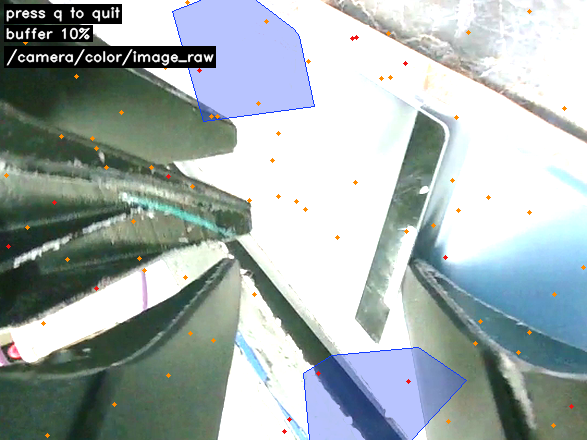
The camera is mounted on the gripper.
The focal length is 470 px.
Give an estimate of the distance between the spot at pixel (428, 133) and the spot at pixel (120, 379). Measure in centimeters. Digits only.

9.7

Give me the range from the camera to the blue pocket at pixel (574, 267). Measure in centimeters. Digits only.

10.1

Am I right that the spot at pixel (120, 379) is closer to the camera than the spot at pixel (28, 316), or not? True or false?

True

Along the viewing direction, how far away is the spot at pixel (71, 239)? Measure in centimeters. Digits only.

12.9

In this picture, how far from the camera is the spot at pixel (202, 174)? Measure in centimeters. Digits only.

30.0

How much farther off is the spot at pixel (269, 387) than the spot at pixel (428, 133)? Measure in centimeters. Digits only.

17.0

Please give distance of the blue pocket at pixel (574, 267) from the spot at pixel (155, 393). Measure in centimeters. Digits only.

9.0

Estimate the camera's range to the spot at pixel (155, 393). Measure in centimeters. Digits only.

7.6

